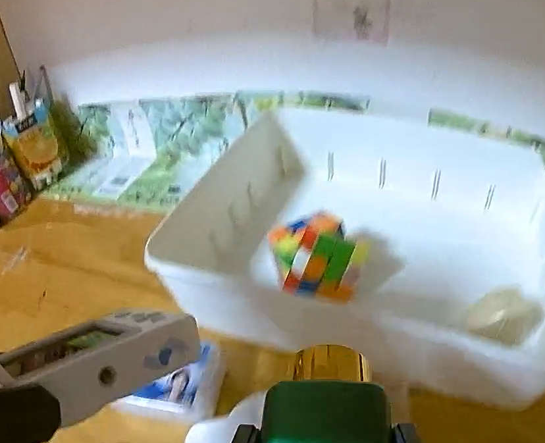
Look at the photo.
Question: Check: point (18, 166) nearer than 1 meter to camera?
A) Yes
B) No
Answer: A

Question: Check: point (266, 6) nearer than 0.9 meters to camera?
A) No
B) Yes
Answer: B

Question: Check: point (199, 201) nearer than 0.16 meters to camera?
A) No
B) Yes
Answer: A

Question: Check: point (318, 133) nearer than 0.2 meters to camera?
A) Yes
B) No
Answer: B

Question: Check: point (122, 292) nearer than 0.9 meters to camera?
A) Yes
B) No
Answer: A

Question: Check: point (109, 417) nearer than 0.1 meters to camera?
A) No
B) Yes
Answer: A

